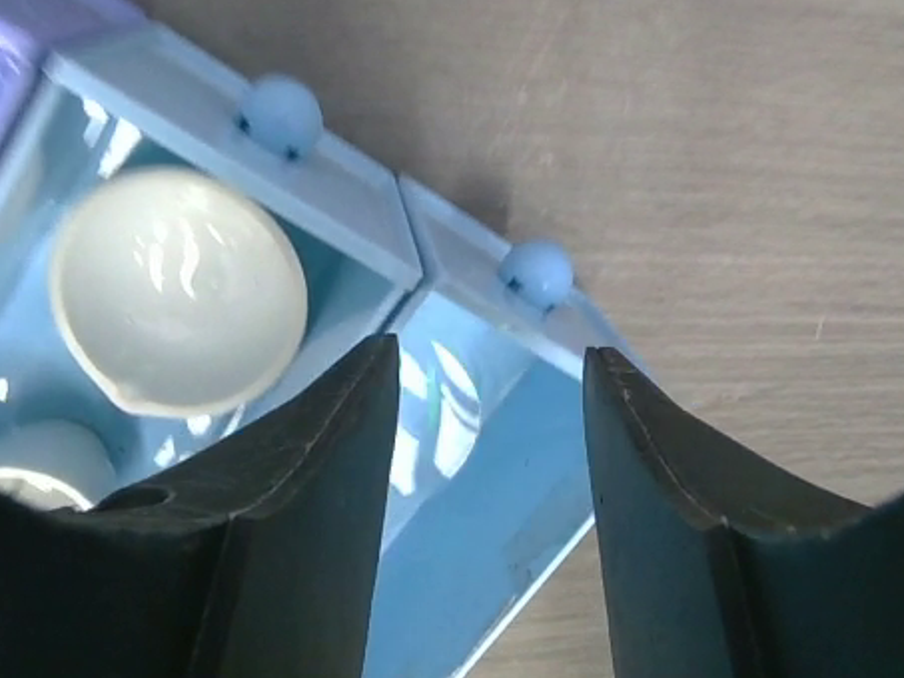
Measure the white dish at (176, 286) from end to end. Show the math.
Physical size ~ 6.4 cm
Edges: (119, 175), (235, 405)
Size in the image = sqrt((235 - 119)**2 + (405 - 175)**2) = 258 px
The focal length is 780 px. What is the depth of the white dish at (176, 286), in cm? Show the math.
Distance from the camera = focal length * physical size / size in the image = 780 * 6.4 / 258 = 19.3 cm
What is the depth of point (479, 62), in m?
0.218
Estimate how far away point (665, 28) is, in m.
0.224
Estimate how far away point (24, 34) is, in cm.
12.6
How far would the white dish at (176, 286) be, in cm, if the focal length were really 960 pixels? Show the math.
Distance from the camera = focal length * physical size / size in the image = 960 * 6.4 / 258 = 23.8 cm
